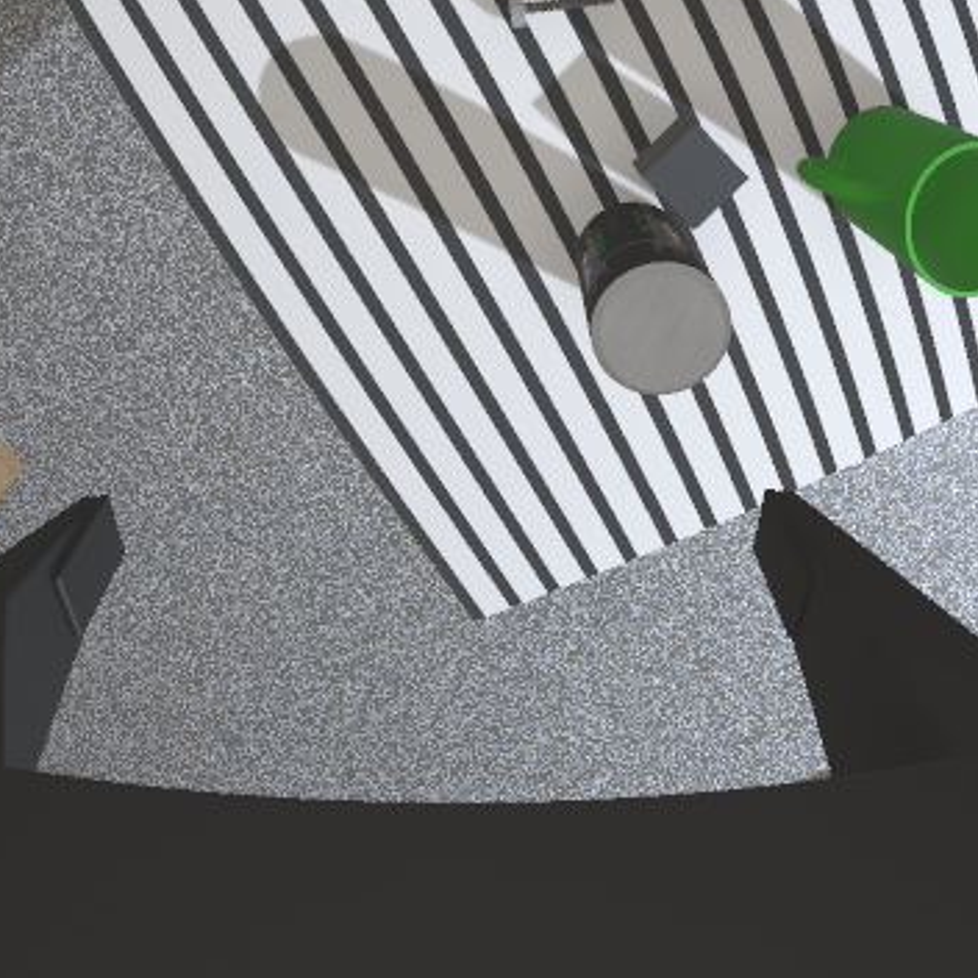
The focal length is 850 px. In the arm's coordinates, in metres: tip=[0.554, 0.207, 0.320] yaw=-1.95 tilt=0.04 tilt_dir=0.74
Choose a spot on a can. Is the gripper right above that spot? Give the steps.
Can: at (648, 301)
Going straight down, the gripper lands at: (493, 141)
Offset right in the image ≈ 0.072 m
Offset up in the image ≈ -0.051 m
Image right, in the arm's axes = (cos(yaw), sin(yaw)) = (cos(-1.95), sin(-1.95)) = (-0.370, -0.929)
Image up, in the arm's axes = (-sin(yaw), cos(yaw)) = (0.929, -0.370)
Move = offset right × image right + offset up × image up = 0.072 × (-0.370, -0.929) + (-0.051) × (0.929, -0.370) = (-0.074, -0.048) m
Target = tip + move = (0.554, 0.207) + (-0.074, -0.048) = (0.480, 0.159) m
Distance to move = √((-0.074)² + (-0.048)²) = 0.088 m
Lined up (within 0.02 m)? 0.088 ≥ 0.02, so no
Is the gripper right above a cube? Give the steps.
Cube: at (690, 170)
Going straight down, the gripper lands at: (493, 141)
Offset right in the image ≈ 0.104 m
Offset up in the image ≈ -0.007 m
Image right, in the arm's axes = (cos(yaw), sin(yaw)) = (cos(-1.95), sin(-1.95)) = (-0.370, -0.929)
Image up, in the arm's axes = (-sin(yaw), cos(yaw)) = (0.929, -0.370)
Move = offset right × image right + offset up × image up = 0.104 × (-0.370, -0.929) + (-0.007) × (0.929, -0.370) = (-0.045, -0.094) m
Target = tip + move = (0.554, 0.207) + (-0.045, -0.094) = (0.509, 0.113) m
Distance to move = √((-0.045)² + (-0.094)²) = 0.104 m
Lined up (within 0.02 m)? 0.104 ≥ 0.02, so no
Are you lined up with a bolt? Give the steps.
Bolt: at (554, 4)
Going straight down, the gripper lands at: (493, 141)
Offset right in the image ≈ 0.034 m
Offset up in the image ≈ 0.077 m
Image right, in the arm's axes = (cos(yaw), sin(yaw)) = (cos(-1.95), sin(-1.95)) = (-0.370, -0.929)
Image up, in the arm's axes = (-sin(yaw), cos(yaw)) = (0.929, -0.370)
Move = offset right × image right + offset up × image up = 0.034 × (-0.370, -0.929) + 0.077 × (0.929, -0.370) = (0.059, -0.060) m
Target = tip + move = (0.554, 0.207) + (0.059, -0.060) = (0.613, 0.147) m
Distance to move = √(0.059² + (-0.060)²) = 0.084 m
Lined up (within 0.02 m)? 0.084 ≥ 0.02, so no
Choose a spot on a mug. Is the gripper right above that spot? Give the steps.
Mug: at (954, 206)
Going straight down, the gripper lands at: (493, 141)
Offset right in the image ≈ 0.268 m
Offset up in the image ≈ -0.020 m
Image right, in the arm's axes = (cos(yaw), sin(yaw)) = (cos(-1.95), sin(-1.95)) = (-0.370, -0.929)
Image up, in the arm's axes = (-sin(yaw), cos(yaw)) = (0.929, -0.370)
Move = offset right × image right + offset up × image up = 0.268 × (-0.370, -0.929) + (-0.020) × (0.929, -0.370) = (-0.118, -0.242) m
Target = tip + move = (0.554, 0.207) + (-0.118, -0.242) = (0.436, -0.035) m
Distance to move = √((-0.118)² + (-0.242)²) = 0.269 m
Lined up (within 0.02 m)? 0.269 ≥ 0.02, so no
